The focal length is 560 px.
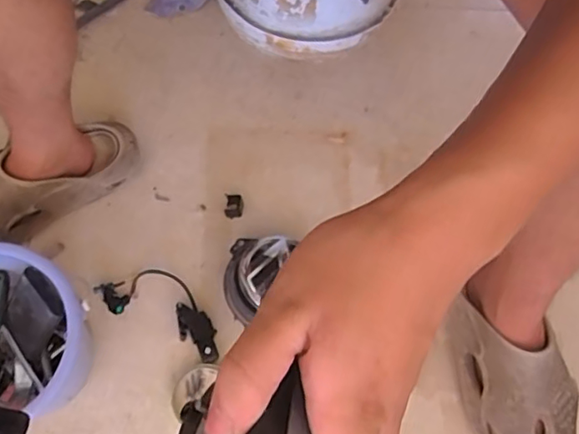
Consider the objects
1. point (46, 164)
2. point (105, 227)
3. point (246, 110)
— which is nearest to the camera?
point (46, 164)

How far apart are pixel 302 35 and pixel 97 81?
0.319m

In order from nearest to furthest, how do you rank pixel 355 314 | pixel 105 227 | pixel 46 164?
pixel 355 314
pixel 46 164
pixel 105 227

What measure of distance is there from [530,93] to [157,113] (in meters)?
0.685

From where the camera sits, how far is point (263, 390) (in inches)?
8.02

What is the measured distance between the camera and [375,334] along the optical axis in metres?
0.207

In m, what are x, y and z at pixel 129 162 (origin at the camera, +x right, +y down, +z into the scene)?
(-0.219, -0.075, 0.753)

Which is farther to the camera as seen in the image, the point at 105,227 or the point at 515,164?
the point at 105,227

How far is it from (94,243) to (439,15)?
67.7cm

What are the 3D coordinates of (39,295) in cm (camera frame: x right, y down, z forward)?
(-25.8, 8.1, 56.2)

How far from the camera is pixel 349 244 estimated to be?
0.217 meters

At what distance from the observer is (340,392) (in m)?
0.202

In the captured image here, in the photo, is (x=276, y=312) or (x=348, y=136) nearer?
(x=276, y=312)

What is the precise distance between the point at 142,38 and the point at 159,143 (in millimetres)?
195

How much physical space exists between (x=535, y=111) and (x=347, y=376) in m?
0.128

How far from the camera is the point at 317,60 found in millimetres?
880

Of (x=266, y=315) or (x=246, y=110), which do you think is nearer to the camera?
(x=266, y=315)

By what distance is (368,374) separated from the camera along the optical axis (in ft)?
0.676

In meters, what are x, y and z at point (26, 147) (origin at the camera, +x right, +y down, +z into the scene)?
(-0.301, -0.080, 0.623)

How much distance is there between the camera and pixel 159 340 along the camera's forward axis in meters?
0.705

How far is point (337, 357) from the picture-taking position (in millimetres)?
203

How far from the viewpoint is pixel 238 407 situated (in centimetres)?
20.2

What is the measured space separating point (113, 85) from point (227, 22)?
0.213 metres
